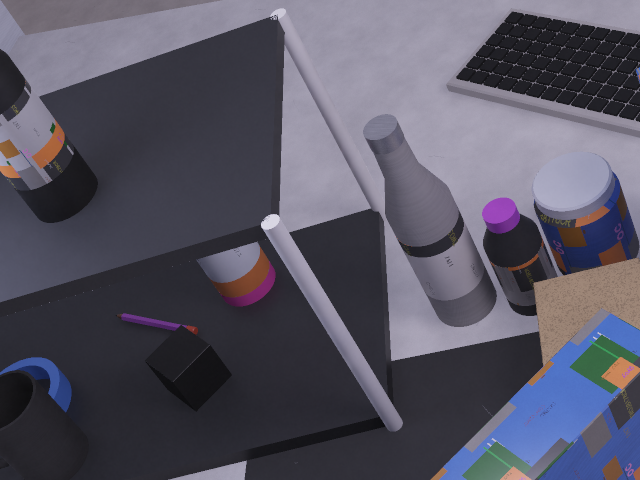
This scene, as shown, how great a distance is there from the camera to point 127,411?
1252 millimetres

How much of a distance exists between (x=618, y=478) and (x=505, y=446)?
80 millimetres

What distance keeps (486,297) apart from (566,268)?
0.253 feet

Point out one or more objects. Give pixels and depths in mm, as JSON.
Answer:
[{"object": "bottle", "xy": [430, 229], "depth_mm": 1089}, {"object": "jar", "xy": [583, 213], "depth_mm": 1085}]

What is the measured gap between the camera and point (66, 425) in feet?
3.969

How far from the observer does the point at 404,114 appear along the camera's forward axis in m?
1.418

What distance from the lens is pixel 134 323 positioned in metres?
1.335

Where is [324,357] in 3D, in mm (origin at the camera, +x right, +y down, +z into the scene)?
(4, 110, 1197)

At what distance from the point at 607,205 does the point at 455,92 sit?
35.4 centimetres

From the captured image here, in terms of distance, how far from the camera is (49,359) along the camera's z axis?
1.349 meters

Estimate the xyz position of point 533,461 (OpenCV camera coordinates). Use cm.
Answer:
(11.8, 12.3, 70.8)

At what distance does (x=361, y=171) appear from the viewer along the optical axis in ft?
4.152

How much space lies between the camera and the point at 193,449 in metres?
1.184

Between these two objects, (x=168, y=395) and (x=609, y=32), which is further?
(x=609, y=32)

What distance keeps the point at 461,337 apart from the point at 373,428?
118mm

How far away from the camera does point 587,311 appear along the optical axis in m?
1.067

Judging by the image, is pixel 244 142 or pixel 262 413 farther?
pixel 262 413

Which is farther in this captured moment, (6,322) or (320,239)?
(6,322)
